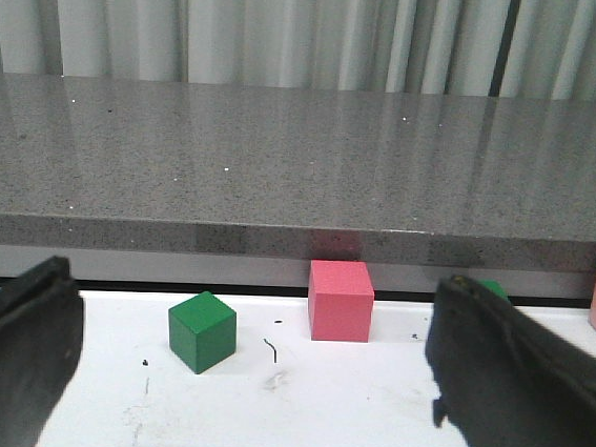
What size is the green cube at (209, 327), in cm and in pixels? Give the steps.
Physical span ≈ 7.3 cm
Edges: (170, 347), (235, 315)
Apparent span = √((235 − 170)² + (347 − 315)²) = 72 px
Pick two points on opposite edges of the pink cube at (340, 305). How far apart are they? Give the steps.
Physical span ≈ 8.1 cm
Edges: (339, 339), (342, 260)
Apparent span = √((342 − 339)² + (339 − 260)²) = 79 px
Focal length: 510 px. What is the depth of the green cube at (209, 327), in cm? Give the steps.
Distance from the camera = focal length × physical span / apparent span = 510 × 7.3 / 72 = 51.7 cm
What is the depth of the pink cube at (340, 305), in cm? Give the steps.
Distance from the camera = focal length × physical span / apparent span = 510 × 8.1 / 79 = 52.3 cm
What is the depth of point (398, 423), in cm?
44.7
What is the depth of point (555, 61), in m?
1.089
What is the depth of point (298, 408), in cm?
45.6
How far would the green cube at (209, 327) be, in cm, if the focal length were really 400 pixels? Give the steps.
Distance from the camera = focal length × physical span / apparent span = 400 × 7.3 / 72 = 40.6 cm
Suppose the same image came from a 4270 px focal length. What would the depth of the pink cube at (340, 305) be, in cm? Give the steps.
Distance from the camera = focal length × physical span / apparent span = 4270 × 8.1 / 79 = 437.8 cm
